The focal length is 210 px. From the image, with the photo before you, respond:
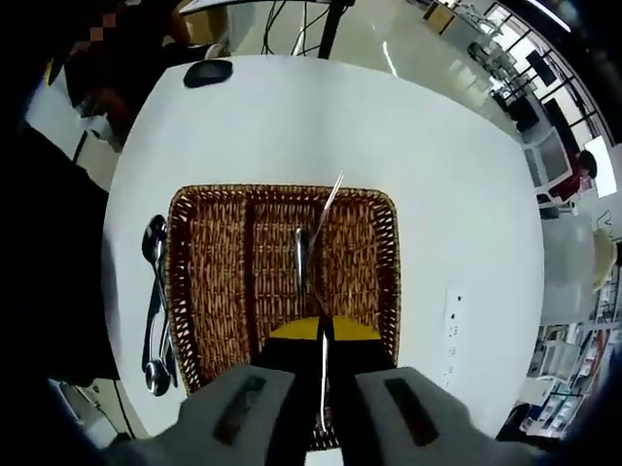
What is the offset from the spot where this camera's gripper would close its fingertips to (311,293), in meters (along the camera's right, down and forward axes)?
(-0.023, 0.024, 0.107)

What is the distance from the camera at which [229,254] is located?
22.5 centimetres

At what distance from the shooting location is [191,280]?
0.685 ft

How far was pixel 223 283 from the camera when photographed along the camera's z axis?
21.7cm

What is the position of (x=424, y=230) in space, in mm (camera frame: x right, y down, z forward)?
(159, 5, 290)

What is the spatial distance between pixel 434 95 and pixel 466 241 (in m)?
0.353

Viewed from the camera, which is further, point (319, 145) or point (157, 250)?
point (319, 145)

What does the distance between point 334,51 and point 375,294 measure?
220.3 cm

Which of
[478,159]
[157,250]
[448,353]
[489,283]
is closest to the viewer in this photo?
[157,250]

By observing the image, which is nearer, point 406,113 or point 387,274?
point 387,274

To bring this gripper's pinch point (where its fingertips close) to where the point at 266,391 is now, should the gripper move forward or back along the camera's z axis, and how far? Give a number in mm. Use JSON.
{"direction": "back", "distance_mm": 79}

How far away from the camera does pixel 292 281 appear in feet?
0.770

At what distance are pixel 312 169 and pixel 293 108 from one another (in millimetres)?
116

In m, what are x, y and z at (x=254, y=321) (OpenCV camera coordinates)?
(-0.080, 0.113, 0.216)

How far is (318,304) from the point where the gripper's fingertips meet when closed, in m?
0.113

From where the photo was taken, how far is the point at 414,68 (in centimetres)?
168.9

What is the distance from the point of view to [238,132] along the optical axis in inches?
10.32

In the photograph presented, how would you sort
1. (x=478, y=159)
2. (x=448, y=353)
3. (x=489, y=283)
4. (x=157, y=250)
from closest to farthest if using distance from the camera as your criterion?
(x=157, y=250)
(x=448, y=353)
(x=489, y=283)
(x=478, y=159)

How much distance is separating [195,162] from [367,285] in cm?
28.9

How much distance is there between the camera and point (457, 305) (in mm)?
282

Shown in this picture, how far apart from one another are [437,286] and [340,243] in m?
0.181

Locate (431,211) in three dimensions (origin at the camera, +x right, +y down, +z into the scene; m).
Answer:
(0.177, -0.027, 0.299)

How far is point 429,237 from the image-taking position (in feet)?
0.951

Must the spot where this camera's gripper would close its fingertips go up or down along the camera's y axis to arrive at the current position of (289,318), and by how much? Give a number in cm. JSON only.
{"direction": "down", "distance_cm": 5.4}

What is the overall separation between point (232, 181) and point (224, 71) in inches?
9.26

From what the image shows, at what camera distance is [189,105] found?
252 millimetres

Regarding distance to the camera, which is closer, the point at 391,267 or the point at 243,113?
the point at 391,267
